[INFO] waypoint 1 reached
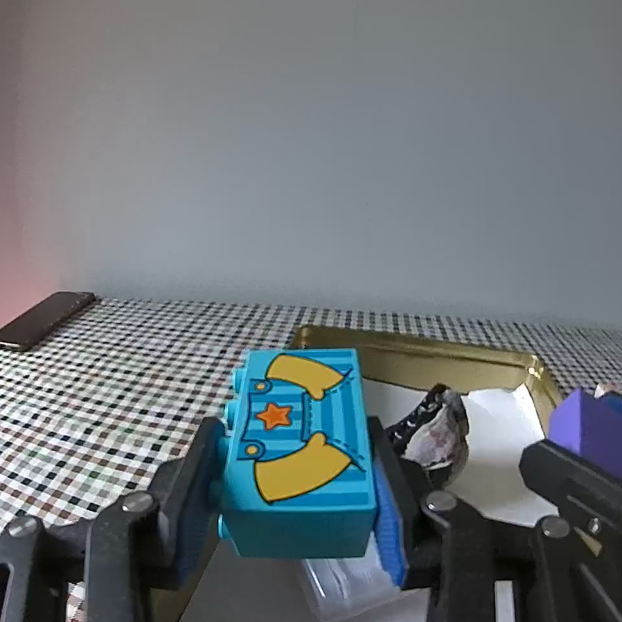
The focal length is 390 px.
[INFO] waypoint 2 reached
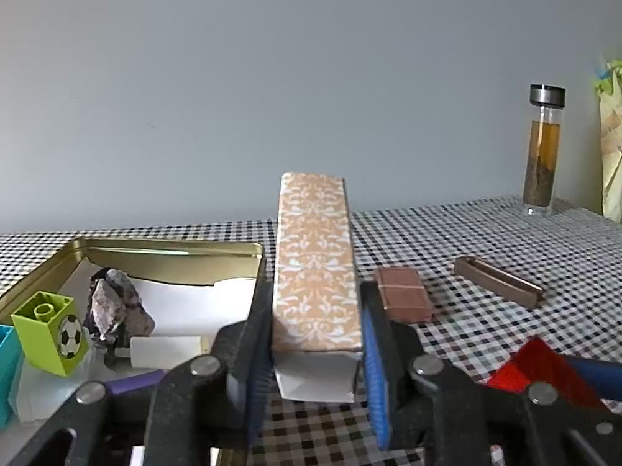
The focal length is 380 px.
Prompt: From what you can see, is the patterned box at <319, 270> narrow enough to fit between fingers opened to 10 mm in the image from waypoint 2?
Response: no

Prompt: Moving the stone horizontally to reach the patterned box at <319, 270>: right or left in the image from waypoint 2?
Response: right

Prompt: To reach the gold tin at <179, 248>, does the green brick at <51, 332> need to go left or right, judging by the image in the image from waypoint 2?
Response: right

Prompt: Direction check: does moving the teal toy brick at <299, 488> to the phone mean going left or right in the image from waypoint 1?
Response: left

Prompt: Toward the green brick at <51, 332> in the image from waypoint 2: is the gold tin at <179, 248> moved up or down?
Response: down

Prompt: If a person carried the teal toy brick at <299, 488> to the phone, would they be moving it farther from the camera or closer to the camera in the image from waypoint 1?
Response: farther

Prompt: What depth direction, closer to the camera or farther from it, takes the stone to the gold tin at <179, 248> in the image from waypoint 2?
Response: farther

